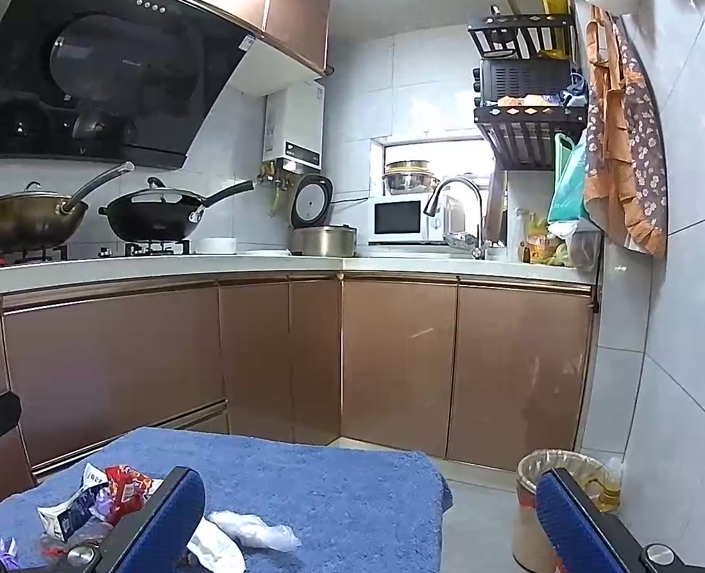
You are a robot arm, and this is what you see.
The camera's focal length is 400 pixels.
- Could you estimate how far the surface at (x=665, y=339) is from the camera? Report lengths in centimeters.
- 65.9 centimeters
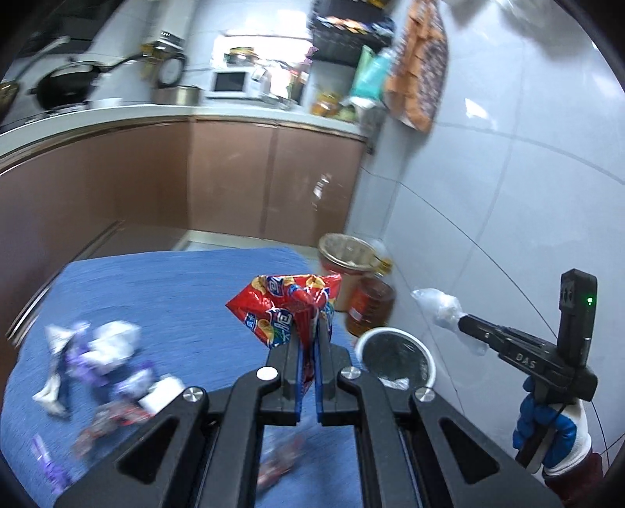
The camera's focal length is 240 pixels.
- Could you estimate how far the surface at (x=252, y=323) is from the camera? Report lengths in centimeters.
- 13.6 centimeters
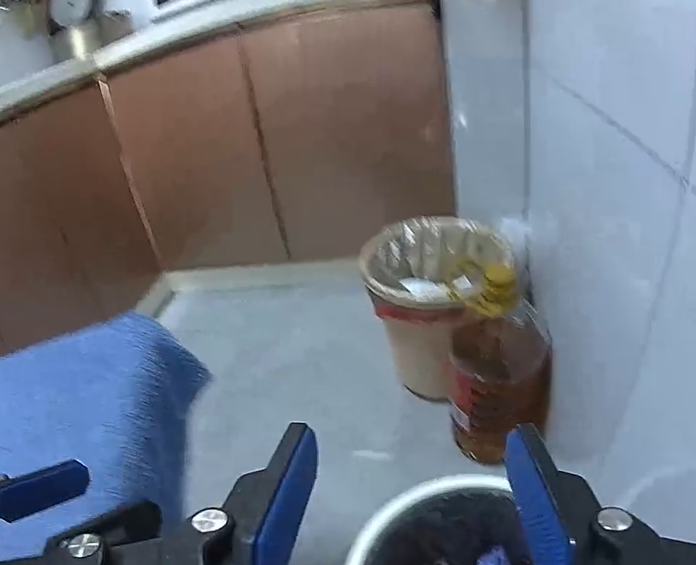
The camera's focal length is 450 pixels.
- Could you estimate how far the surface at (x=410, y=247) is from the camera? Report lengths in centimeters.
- 88.4 centimeters
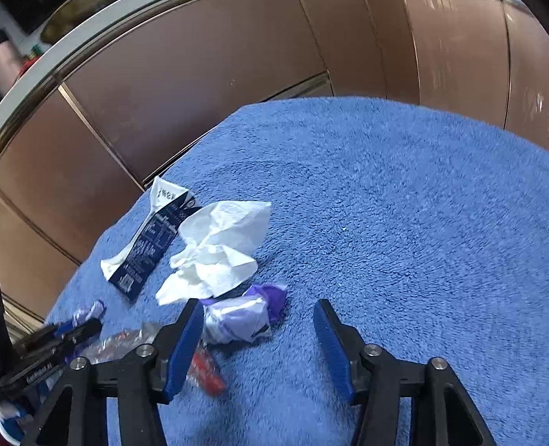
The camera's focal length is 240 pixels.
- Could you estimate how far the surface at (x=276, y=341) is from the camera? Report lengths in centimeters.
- 14.0 centimeters
